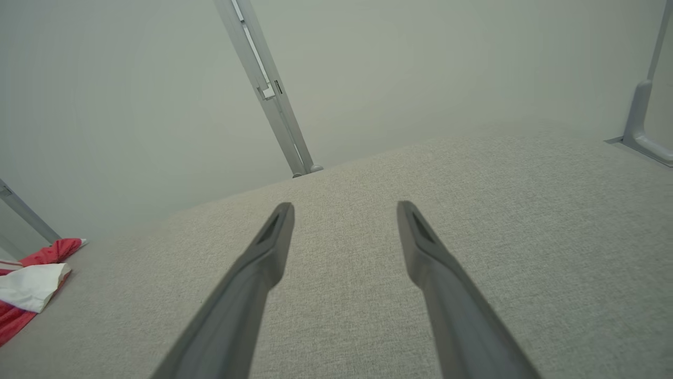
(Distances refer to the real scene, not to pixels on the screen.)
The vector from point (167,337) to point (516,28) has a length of eighty-seven centimetres.
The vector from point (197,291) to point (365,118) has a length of fifty-nine centimetres.
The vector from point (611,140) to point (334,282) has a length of ninety-nine centimetres.
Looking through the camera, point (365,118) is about seventy-three centimetres away.
